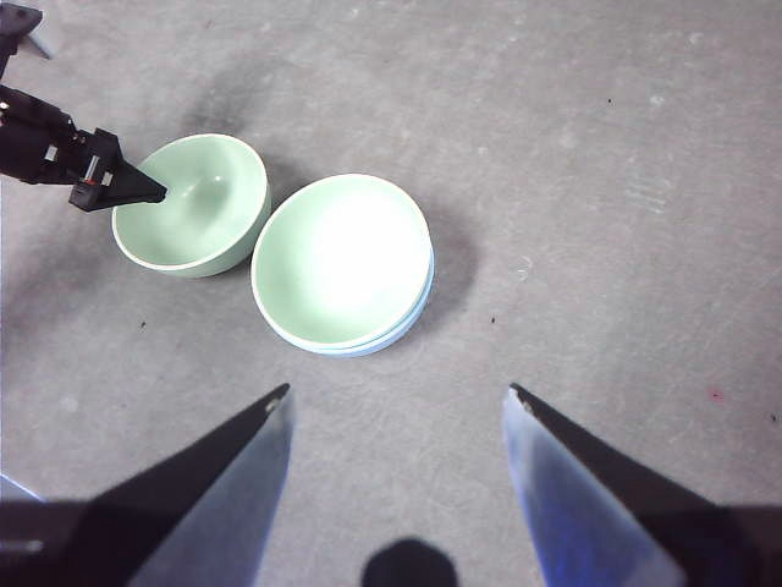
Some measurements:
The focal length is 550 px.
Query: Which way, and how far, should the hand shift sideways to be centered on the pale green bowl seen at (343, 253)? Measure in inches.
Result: left: 2
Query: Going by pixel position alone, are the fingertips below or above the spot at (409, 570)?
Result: above
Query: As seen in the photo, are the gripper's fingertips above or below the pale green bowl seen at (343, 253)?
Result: below
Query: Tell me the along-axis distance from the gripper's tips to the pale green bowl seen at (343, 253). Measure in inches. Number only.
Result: 13
